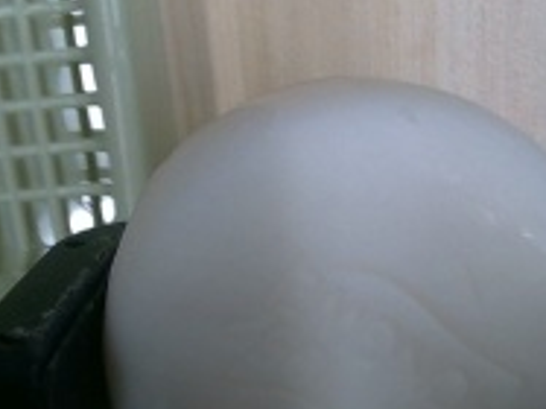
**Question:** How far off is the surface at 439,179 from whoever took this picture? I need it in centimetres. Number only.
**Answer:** 6.8

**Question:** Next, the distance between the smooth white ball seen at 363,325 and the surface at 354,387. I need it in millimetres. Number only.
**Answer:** 7

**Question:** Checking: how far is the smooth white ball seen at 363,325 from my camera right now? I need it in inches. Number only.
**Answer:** 2.7

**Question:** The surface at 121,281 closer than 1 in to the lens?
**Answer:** No.

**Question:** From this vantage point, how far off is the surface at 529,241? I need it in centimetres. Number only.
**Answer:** 6.8

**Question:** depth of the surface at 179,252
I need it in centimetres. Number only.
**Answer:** 7.1

